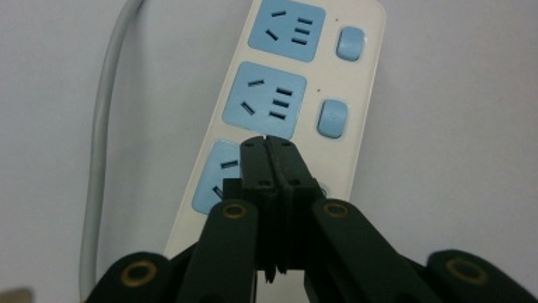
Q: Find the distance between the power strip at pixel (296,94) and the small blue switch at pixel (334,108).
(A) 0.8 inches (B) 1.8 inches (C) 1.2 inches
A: (A)
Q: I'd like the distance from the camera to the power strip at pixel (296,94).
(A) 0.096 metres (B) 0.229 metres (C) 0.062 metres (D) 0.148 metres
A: (D)
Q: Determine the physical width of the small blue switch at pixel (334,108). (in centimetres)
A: 1.2 centimetres.
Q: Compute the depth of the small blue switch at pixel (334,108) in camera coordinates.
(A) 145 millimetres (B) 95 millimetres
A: (A)
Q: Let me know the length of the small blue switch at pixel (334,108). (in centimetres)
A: 1.7 centimetres.
